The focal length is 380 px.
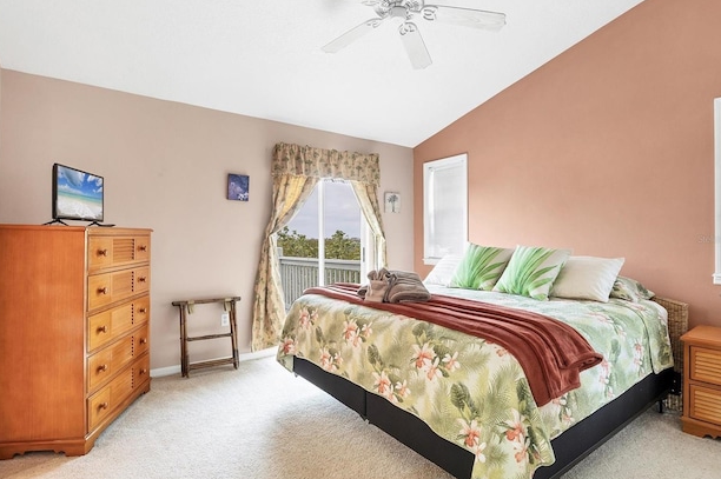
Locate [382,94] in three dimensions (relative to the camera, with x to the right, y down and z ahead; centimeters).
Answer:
(22, -144, 381)

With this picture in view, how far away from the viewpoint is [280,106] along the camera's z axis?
373 cm

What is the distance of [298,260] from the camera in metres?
4.37

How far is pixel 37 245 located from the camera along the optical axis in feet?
6.91

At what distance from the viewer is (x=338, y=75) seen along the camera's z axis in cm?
343

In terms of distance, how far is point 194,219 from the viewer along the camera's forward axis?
3518 millimetres

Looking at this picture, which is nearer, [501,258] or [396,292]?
[396,292]

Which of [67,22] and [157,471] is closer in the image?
[157,471]

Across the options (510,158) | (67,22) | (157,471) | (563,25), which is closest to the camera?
(157,471)

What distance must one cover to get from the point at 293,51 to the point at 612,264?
2909 mm

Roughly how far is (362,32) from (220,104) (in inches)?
71.2

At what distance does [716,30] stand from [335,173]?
328cm

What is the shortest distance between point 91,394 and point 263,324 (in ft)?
5.60

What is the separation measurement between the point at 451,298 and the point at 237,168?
240 cm

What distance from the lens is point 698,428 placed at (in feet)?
7.52

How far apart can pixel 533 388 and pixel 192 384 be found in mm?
2707

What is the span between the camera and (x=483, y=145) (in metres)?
4.24

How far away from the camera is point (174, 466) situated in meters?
2.02

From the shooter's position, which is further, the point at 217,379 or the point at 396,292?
the point at 217,379

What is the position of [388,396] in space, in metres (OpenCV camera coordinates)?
(0.15, 0.82, 2.01)

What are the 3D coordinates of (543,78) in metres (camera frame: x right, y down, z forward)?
(1.76, -1.55, 3.67)

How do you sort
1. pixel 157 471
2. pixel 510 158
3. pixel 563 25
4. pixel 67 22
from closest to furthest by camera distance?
pixel 157 471 → pixel 67 22 → pixel 563 25 → pixel 510 158

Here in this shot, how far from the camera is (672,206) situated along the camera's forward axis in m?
2.87
